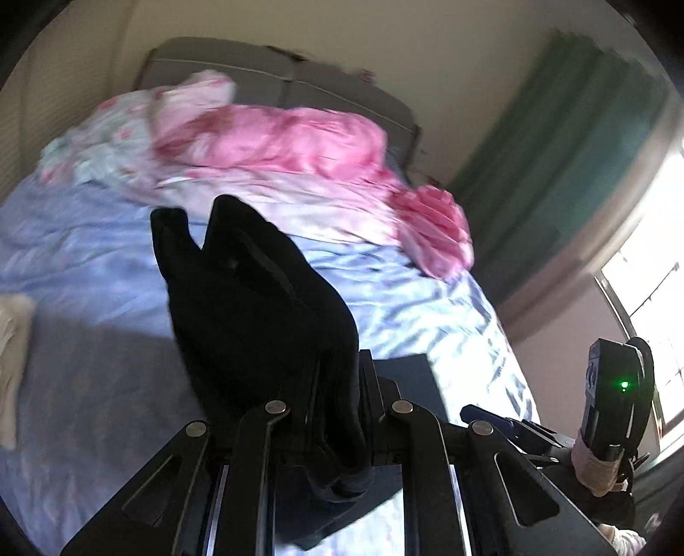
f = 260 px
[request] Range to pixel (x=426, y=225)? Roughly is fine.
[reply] Pixel (x=426, y=225) has a depth from the camera of 73 centimetres.
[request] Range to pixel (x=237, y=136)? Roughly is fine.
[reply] Pixel (x=237, y=136) has a depth from the camera of 50 centimetres.
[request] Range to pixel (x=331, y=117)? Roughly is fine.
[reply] Pixel (x=331, y=117) has a depth from the camera of 68 centimetres.
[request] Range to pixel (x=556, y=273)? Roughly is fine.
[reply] Pixel (x=556, y=273) has a depth from the camera of 114 centimetres.
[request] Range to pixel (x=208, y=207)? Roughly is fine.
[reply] Pixel (x=208, y=207) has a depth from the camera of 46 centimetres.
